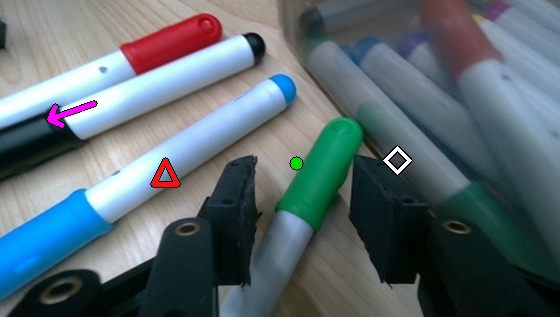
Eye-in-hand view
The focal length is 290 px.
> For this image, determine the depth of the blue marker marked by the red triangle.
approx. 10.1 cm
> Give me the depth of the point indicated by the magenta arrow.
approx. 10.7 cm
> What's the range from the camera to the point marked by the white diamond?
approx. 10.7 cm
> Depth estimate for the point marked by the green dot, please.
approx. 11.9 cm
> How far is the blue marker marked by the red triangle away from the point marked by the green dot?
approx. 5.0 cm
